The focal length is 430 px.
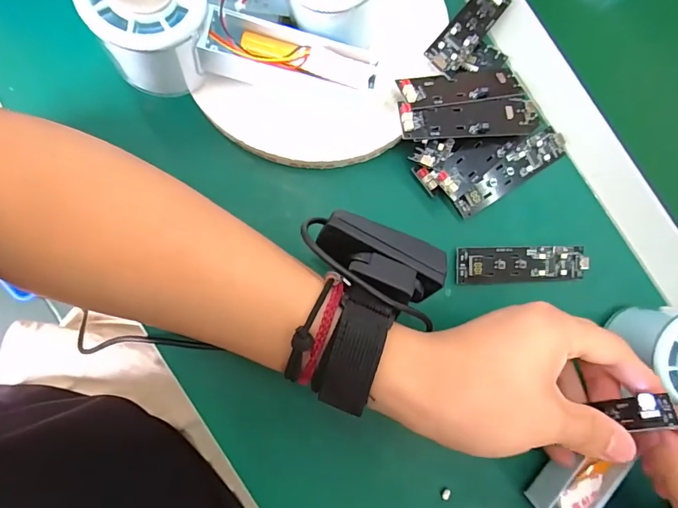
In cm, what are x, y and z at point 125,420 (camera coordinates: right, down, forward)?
(-12.7, 9.9, 26.7)

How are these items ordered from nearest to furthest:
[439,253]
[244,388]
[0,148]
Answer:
[0,148]
[439,253]
[244,388]

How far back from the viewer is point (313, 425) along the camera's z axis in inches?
10.66

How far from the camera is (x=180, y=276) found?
0.202m

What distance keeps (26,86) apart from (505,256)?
1.043ft

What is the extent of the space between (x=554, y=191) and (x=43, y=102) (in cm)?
33.5

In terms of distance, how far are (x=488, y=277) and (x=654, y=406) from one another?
112 mm

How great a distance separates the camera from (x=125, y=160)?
21.3cm

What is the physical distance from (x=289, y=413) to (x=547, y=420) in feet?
0.492

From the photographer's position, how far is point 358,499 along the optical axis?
0.267 m

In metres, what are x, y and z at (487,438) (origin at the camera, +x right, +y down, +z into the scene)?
(0.067, 0.083, 0.191)

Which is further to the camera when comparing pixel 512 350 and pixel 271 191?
pixel 271 191

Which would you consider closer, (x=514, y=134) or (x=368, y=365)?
(x=368, y=365)

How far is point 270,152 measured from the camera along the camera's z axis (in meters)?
0.270

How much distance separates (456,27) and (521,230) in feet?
0.465

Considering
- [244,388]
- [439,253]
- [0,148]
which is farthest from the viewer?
[244,388]

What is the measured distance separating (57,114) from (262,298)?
0.636 ft

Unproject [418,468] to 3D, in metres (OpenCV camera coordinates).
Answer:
(0.050, 0.134, 0.268)

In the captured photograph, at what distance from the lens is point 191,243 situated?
0.201 metres

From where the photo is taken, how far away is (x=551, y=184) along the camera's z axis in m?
0.290

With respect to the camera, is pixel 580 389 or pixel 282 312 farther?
pixel 580 389

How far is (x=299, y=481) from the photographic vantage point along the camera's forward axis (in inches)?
10.42

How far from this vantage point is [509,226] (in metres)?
0.283
